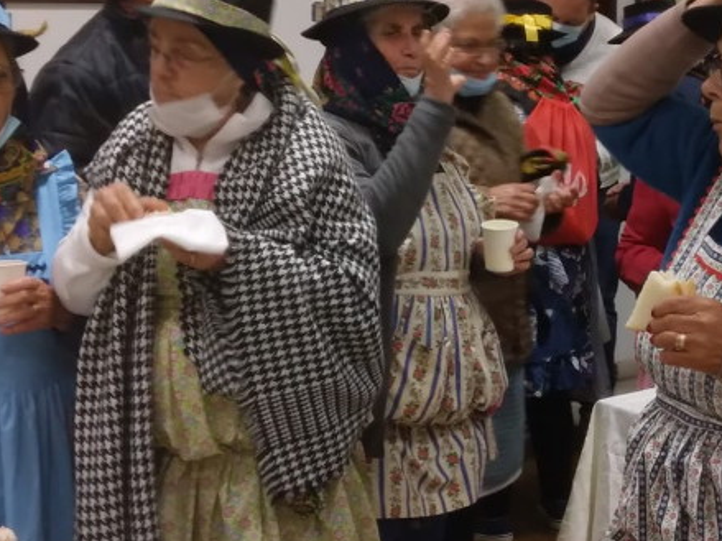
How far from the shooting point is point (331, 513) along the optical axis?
2268 millimetres

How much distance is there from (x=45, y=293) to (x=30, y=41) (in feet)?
1.49

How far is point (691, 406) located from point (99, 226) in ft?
2.87

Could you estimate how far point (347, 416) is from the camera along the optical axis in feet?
7.34

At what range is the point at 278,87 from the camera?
7.31 ft

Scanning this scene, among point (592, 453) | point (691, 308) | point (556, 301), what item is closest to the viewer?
point (691, 308)

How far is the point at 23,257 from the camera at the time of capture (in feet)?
7.55

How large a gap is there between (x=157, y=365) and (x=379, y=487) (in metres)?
0.79

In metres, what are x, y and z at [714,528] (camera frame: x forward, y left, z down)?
(1.63, -0.41, 0.30)

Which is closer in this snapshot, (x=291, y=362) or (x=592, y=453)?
(x=291, y=362)

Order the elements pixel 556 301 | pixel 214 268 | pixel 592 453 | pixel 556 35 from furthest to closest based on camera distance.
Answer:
pixel 556 35
pixel 556 301
pixel 592 453
pixel 214 268

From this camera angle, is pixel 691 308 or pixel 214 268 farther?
pixel 214 268

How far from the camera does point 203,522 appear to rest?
2.21 meters

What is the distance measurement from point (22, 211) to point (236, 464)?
528mm

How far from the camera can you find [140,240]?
1.98 metres

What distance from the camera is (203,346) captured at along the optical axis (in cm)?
213

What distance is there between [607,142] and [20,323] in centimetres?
90

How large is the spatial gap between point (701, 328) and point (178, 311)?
93 centimetres

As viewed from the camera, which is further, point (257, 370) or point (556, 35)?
point (556, 35)

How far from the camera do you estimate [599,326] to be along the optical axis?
165 inches

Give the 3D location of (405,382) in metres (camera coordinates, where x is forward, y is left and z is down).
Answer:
(2.79, -0.09, 0.22)

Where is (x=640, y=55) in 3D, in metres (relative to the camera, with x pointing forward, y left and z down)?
(1.82, -0.35, -0.27)

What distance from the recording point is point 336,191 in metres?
2.20
